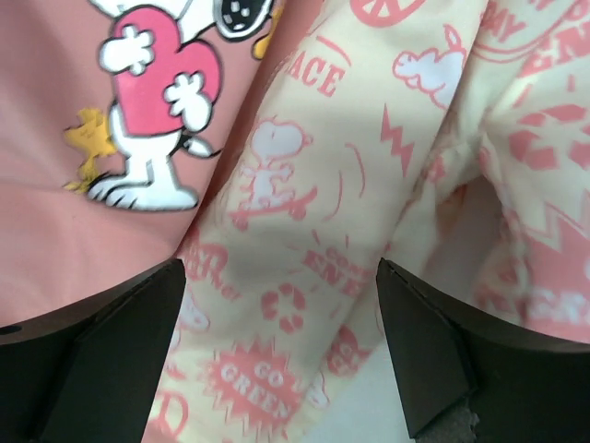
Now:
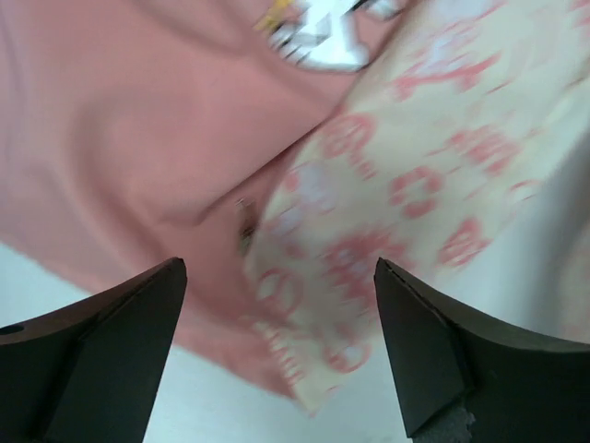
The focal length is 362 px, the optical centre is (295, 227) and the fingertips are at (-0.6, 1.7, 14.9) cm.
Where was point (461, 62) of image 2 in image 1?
[286, 196]
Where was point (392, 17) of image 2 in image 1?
[213, 158]
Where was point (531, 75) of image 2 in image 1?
[352, 206]
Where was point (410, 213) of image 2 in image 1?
[285, 327]
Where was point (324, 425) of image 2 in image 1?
out of view
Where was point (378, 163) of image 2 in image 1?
[240, 285]
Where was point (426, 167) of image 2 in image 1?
[289, 285]
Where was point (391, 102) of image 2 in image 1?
[234, 233]
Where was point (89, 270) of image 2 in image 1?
out of view
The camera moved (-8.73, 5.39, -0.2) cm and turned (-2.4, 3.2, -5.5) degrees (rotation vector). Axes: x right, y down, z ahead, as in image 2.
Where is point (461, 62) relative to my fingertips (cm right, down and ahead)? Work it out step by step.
Same point in image 1: (286, 196)
Lens distortion: small
Corrected for the turn = (286, 196) rotated by (2.4, -3.2, 5.5) degrees = (269, 179)
Shift in x = 269 − 461 = -192 px
Pixels from centre = 269 − 295 = -26 px
Depth = (focal length × move right − pixels from centre × move ahead) ÷ shift = (362 × (-8.73) − (-26) × (-0.2)) ÷ (-192) = (-3160.26 − 5.2) ÷ (-192) = -3165.46 ÷ (-192) = 16.5 cm
Right of the camera ≈ 7.7 cm
Down from the camera ≈ -7.6 cm
Offset = (right, down, depth) − fingertips = (7.7, -7.6, 16.5) − (-0.6, 1.7, 14.9) = (8.3, -9.3, 1.6) cm
Would the fingertips close on that exact spot? no
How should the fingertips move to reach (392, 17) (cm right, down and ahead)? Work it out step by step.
Same point in image 1: (213, 158)
Lens distortion: small
Corrected for the turn = (213, 158) rotated by (2.4, -3.2, 5.5) degrees = (199, 132)
Shift in x = 199 − 392 = -193 px
Pixels from centre = 199 − 295 = -96 px
Depth = (focal length × move right − pixels from centre × move ahead) ÷ shift = (362 × (-8.73) − (-96) × (-0.2)) ÷ (-193) = (-3160.26 − 19.2) ÷ (-193) = -3179.46 ÷ (-193) = 16.5 cm
Right of the camera = (x − centre x) × depth ÷ focal length = (392 − 295) × 16.5 ÷ 362 = 4.4 cm
Down from the camera = (y − centre y) × depth ÷ focal length = (17 − 227) × 16.5 ÷ 362 = -9.6 cm
Offset = (right, down, depth) − fingertips = (4.4, -9.6, 16.5) − (-0.6, 1.7, 14.9) = (5.0, -11.3, 1.6) cm
Would the fingertips close on that exact spot? no
